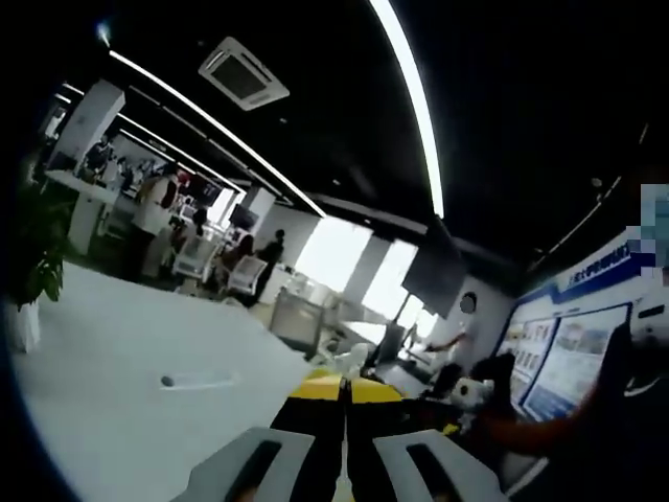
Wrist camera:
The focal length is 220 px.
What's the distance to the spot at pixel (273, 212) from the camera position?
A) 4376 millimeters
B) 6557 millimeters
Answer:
B
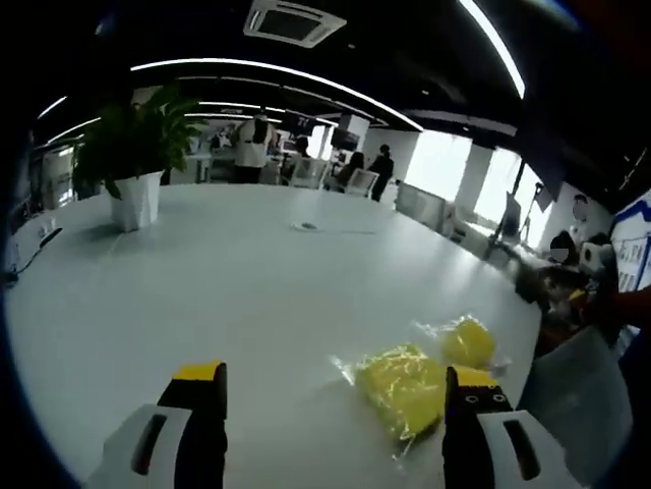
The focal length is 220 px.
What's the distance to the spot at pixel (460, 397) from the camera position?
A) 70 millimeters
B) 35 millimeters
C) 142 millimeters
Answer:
A
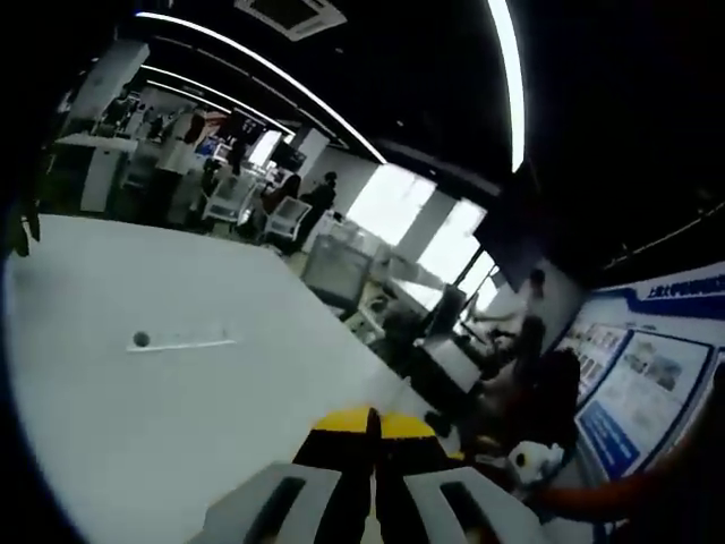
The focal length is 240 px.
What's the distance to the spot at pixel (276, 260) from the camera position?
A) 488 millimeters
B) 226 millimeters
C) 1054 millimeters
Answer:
C
